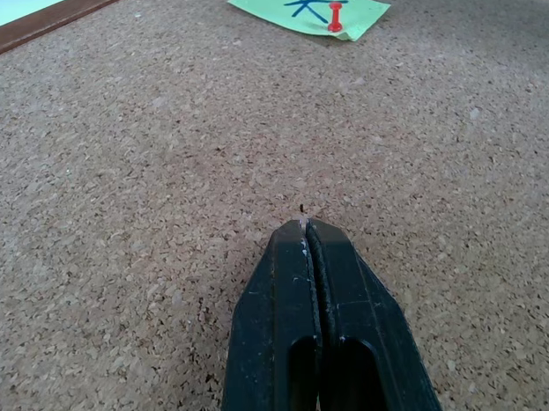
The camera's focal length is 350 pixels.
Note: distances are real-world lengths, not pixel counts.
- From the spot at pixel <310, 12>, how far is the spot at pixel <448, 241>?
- approximately 14.4 cm
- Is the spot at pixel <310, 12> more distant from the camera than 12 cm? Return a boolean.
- true
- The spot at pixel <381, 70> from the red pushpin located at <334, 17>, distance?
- approximately 4.3 cm
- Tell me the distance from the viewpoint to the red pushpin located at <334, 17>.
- approximately 17.8 cm
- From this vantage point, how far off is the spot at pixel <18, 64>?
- approximately 15.3 cm
